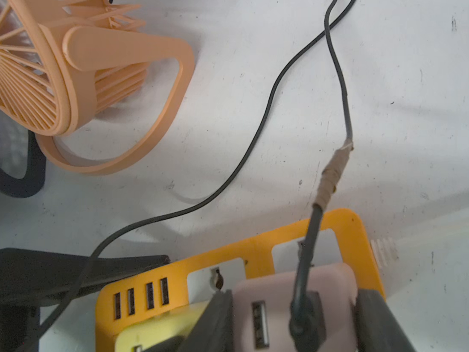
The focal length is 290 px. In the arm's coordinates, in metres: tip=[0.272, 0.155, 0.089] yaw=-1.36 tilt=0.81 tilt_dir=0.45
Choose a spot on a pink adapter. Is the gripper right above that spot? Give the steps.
Pink adapter: pixel (333, 314)
Going straight down, the gripper lands at: (287, 301)
Error right in the image: about 0.016 m
Error up in the image: about 0.000 m
Image right, in the arm's axes = (cos(yaw), sin(yaw)) = (cos(-1.36), sin(-1.36)) = (0.209, -0.978)
Image up, in the arm's axes = (-sin(yaw), cos(yaw)) = (0.978, 0.209)
Move = error right * image right + error up * image up = 0.016 * (0.209, -0.978) + 0.000 * (0.978, 0.209) = (0.003, -0.016) m
Goal = tip + move = (0.272, 0.155) + (0.003, -0.016) = (0.275, 0.139) m
Distance to move = sqrt(0.003^2 + (-0.016)^2) = 0.016 m
Lined up (within 0.02 m)? 0.016 < 0.02, so yes
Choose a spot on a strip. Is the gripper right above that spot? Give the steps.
Strip: pixel (259, 247)
Going straight down, the gripper lands at: (287, 301)
Error right in the image: about -0.026 m
Error up in the image: about 0.013 m
Image right, in the arm's axes = (cos(yaw), sin(yaw)) = (cos(-1.36), sin(-1.36)) = (0.209, -0.978)
Image up, in the arm's axes = (-sin(yaw), cos(yaw)) = (0.978, 0.209)
Move = error right * image right + error up * image up = -0.026 * (0.209, -0.978) + 0.013 * (0.978, 0.209) = (0.007, 0.028) m
Goal = tip + move = (0.272, 0.155) + (0.007, 0.028) = (0.279, 0.183) m
Distance to move = sqrt(0.007^2 + 0.028^2) = 0.029 m
Lined up (within 0.02 m)? 0.029 >= 0.02, so no
